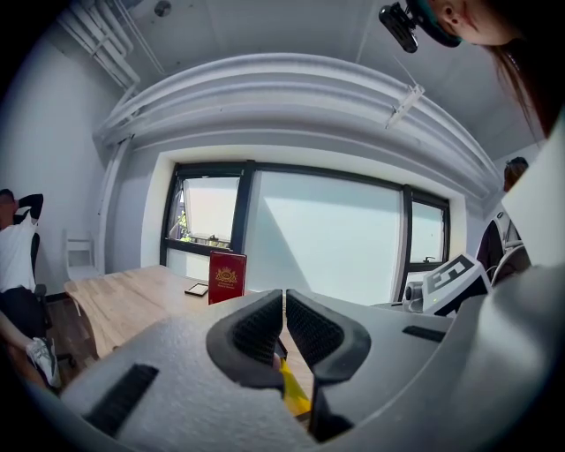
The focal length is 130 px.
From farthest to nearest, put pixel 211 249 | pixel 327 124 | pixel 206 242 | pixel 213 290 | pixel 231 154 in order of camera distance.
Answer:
pixel 206 242, pixel 211 249, pixel 231 154, pixel 327 124, pixel 213 290

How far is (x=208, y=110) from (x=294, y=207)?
3.561 ft

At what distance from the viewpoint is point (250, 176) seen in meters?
1.168

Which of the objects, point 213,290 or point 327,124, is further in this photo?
point 327,124

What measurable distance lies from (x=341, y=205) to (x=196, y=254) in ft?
4.942

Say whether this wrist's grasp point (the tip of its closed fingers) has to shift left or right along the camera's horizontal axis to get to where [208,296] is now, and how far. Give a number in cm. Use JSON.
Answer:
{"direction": "left", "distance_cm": 36.4}

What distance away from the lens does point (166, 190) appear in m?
1.147

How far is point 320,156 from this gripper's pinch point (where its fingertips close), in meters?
1.110

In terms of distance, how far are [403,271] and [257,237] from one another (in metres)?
1.532

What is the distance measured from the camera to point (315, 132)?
920 millimetres

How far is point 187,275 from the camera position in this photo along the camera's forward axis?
46.60 inches

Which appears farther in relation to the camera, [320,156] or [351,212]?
[351,212]

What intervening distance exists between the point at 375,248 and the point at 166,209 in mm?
2223

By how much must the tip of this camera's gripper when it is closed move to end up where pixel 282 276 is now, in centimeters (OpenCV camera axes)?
(-1.1, 42.7, 107.0)

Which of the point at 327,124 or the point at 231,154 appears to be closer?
the point at 327,124

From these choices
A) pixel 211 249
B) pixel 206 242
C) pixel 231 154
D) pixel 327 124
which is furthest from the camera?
pixel 206 242

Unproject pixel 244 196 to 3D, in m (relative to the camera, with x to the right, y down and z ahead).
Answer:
(-0.342, -0.254, 1.151)

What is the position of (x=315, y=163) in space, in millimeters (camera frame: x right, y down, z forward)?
(293, -555, 1129)

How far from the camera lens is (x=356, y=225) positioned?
1189 millimetres

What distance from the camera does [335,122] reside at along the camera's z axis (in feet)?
2.770

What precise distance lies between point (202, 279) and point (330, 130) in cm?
180.8

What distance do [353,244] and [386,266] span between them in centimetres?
46.4

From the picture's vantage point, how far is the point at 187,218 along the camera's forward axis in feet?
4.614

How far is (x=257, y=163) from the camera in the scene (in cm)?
121.6

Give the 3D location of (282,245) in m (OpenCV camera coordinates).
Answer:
(-0.003, 0.192, 1.199)

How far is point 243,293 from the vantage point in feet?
1.855

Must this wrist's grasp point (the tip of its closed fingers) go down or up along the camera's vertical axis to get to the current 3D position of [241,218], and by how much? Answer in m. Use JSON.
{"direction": "up", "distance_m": 0.109}
